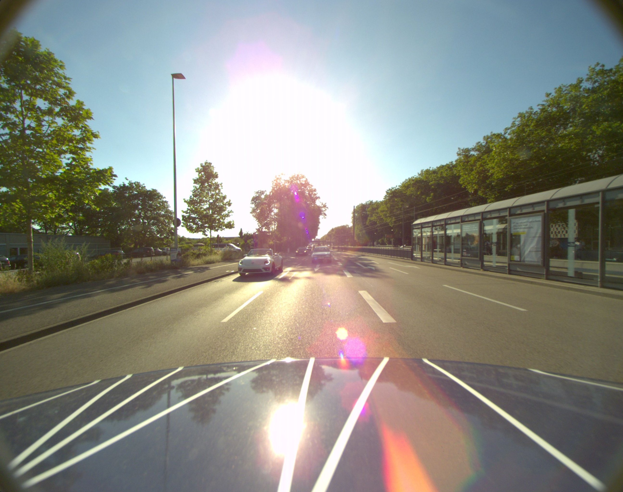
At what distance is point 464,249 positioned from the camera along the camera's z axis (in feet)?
37.0

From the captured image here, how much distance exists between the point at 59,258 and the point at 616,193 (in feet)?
60.6

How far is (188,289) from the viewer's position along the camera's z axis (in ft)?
27.6

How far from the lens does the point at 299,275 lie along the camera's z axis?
1212 cm

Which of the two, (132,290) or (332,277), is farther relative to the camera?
(332,277)

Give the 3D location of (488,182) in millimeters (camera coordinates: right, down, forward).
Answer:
(25477, -9547, 31788)

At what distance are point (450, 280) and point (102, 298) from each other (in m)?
12.7

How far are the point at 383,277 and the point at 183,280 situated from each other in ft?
30.7

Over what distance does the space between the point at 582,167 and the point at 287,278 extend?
29.7m

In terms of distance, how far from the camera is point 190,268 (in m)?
14.2

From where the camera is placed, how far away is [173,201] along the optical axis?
13.8 m

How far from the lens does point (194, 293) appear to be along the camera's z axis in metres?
7.88

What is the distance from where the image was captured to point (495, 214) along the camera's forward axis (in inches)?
372

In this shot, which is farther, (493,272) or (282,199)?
(282,199)

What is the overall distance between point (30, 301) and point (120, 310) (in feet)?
10.2

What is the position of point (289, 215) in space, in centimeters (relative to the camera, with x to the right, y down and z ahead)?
(-449, -656, 4338)

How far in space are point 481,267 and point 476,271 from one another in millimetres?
502

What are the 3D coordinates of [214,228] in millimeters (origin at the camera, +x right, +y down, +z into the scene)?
(-8868, -1806, 19728)

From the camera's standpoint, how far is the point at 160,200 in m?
50.5

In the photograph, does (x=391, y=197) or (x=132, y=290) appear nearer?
(x=132, y=290)

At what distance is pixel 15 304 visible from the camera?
19.4 feet

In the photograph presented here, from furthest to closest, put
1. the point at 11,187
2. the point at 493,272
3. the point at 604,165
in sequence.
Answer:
1. the point at 604,165
2. the point at 493,272
3. the point at 11,187

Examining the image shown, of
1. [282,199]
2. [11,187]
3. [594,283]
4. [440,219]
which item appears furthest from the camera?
[282,199]
